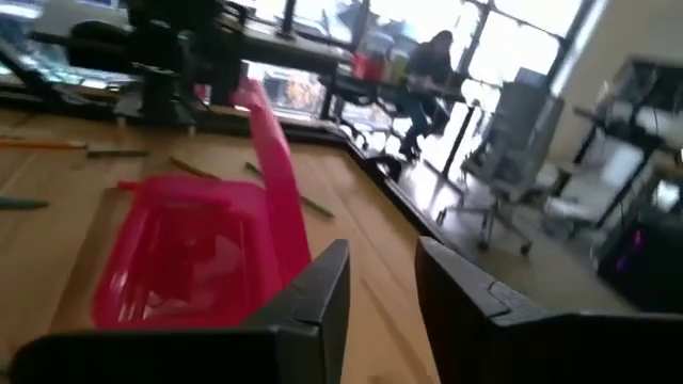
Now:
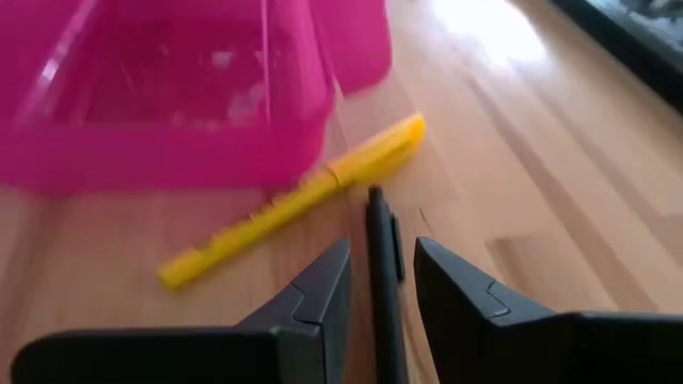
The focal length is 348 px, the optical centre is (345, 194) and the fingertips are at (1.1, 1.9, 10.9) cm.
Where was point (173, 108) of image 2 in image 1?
[185, 302]
